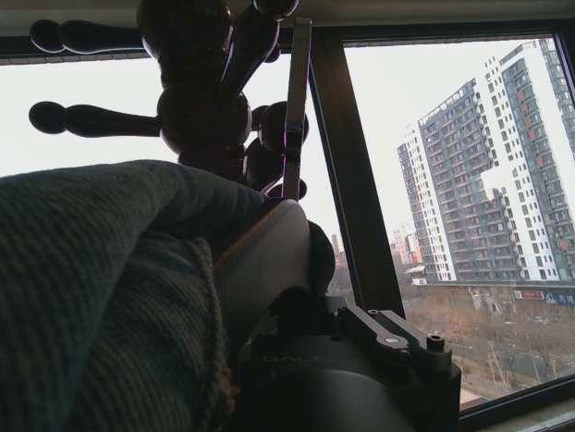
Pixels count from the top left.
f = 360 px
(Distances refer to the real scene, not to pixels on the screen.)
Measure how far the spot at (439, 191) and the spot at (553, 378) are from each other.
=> They're about 3.1 feet apart.
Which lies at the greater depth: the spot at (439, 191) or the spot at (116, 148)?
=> The spot at (439, 191) is more distant.
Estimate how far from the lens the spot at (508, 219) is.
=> Close to 5.3 feet.
